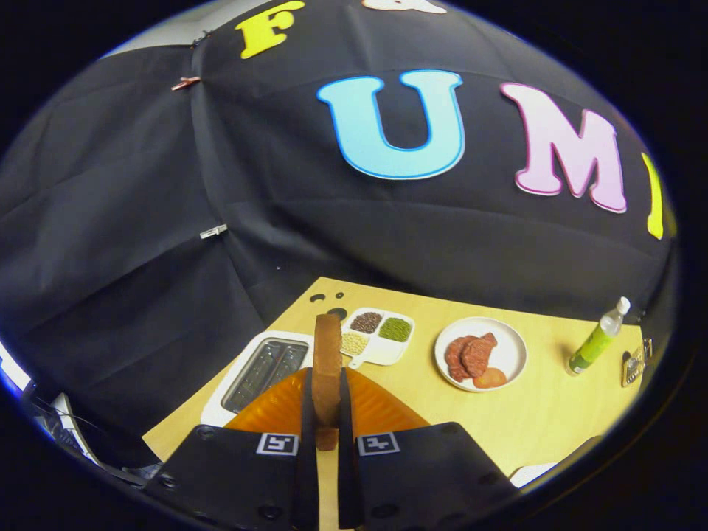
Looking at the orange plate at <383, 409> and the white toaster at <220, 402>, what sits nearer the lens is the orange plate.
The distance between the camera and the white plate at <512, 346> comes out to 0.416m.
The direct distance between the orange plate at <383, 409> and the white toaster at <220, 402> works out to 0.250m.
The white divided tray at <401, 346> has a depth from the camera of 0.469m.
